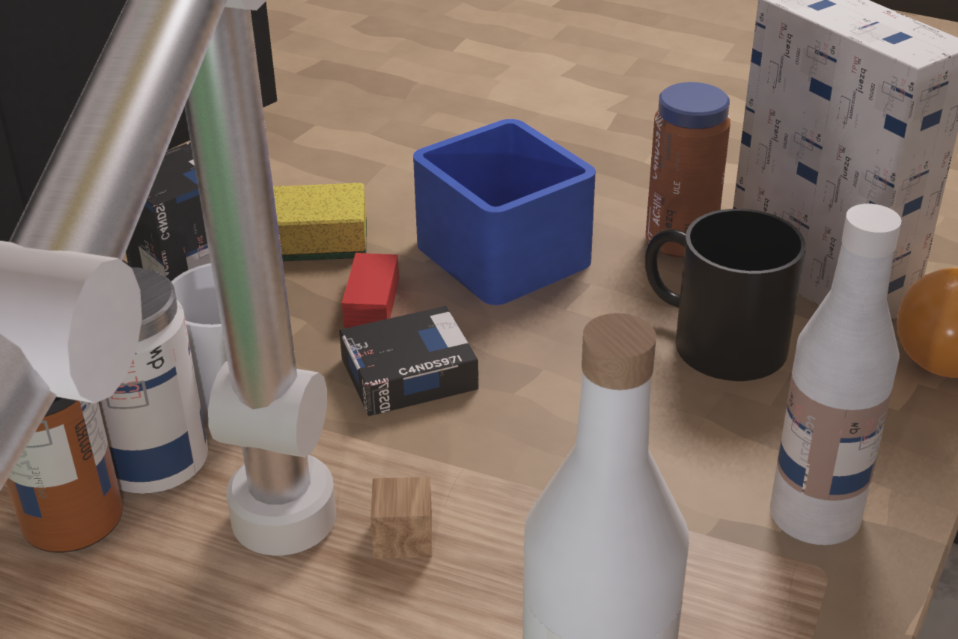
In this picture, how far from the camera is the sponge at x=321, y=221? Reply in plain English.
Roughly 43.5 inches from the viewpoint.
Is the bottle at x=840, y=389 or is the bin at x=513, y=231 the farther one from the camera? Reply in plain English.
Looks like the bin.
Depth reading at the surface at x=373, y=69? Reply in plain English.
Somewhere near 55.8 inches.
Where along the depth axis is the jar at x=687, y=159, counting from the camera? Reply in plain English.
Close to 41.7 inches.
Find the distance between the surface at x=647, y=255 and the camera. Reply in plain English.
It's roughly 40.2 inches from the lens.
Estimate how far from the lens the surface at x=888, y=64 is. Reply in plain English.
The surface at x=888, y=64 sits about 36.1 inches away.
How far into the scene is the surface at x=435, y=227, counting from the camera? Reply in plain English.
Approximately 43.2 inches.
